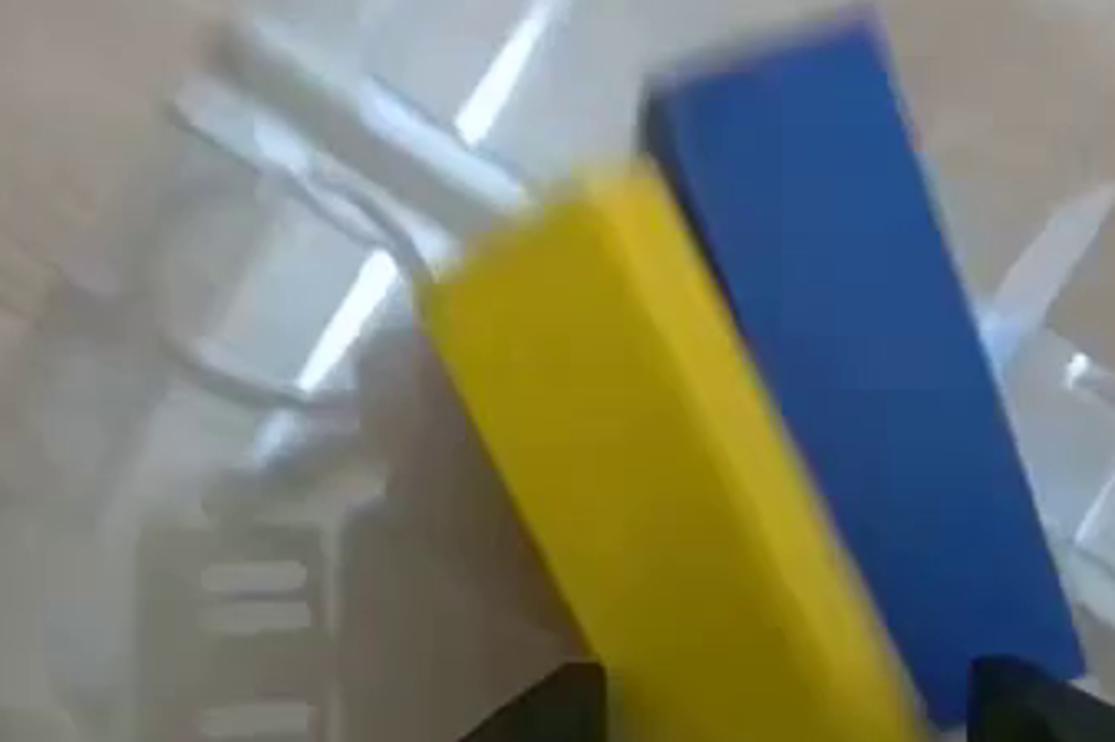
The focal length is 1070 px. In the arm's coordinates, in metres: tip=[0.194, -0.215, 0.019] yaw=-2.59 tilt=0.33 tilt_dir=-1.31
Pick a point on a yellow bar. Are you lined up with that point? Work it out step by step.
Yellow bar: pixel (677, 542)
Spot straight below the gripper: (790, 698)
Gap right in the picture ≈ -0.013 m
Gap up in the picture ≈ 0.016 m
Picture right, in the arm's axes = (cos(yaw), sin(yaw)) = (cos(-2.59), sin(-2.59)) = (-0.852, -0.524)
Picture up, in the arm's axes = (-sin(yaw), cos(yaw)) = (0.524, -0.852)
Move = gap right × picture right + gap up × picture up = -0.013 × (-0.852, -0.524) + 0.016 × (0.524, -0.852) = (0.019, -0.007) m
Goal = tip + move = (0.194, -0.215) + (0.019, -0.007) = (0.213, -0.222) m
Distance to move = √(0.019² + (-0.007)²) = 0.02025 m
Lined up (within 0.02 m)? 0.02025 ≥ 0.02, so no
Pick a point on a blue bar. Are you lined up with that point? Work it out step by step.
Blue bar: pixel (859, 344)
Spot straight below the gripper: (790, 698)
Gap right in the picture ≈ 0.005 m
Gap up in the picture ≈ 0.035 m
Picture right, in the arm's axes = (cos(yaw), sin(yaw)) = (cos(-2.59), sin(-2.59)) = (-0.852, -0.524)
Picture up, in the arm's axes = (-sin(yaw), cos(yaw)) = (0.524, -0.852)
Move = gap right × picture right + gap up × picture up = 0.005 × (-0.852, -0.524) + 0.035 × (0.524, -0.852) = (0.014, -0.032) m
Goal = tip + move = (0.194, -0.215) + (0.014, -0.032) = (0.208, -0.247) m
Distance to move = √(0.014² + (-0.032)²) = 0.035 m
Lined up (within 0.02 m)? 0.035 ≥ 0.02, so no
